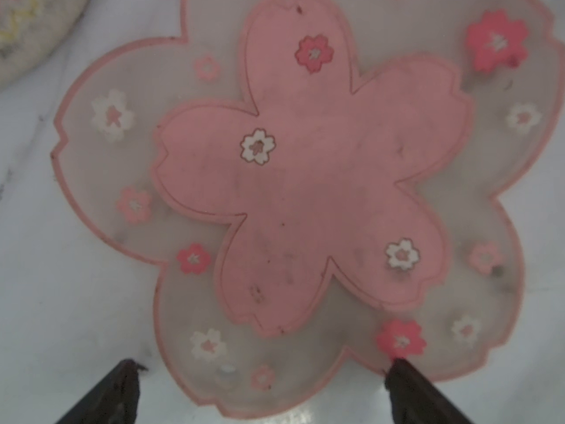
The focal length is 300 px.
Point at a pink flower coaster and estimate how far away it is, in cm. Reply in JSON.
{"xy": [305, 155], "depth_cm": 9.6}
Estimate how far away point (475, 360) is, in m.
0.10
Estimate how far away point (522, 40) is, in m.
0.09
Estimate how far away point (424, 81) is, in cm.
9.4
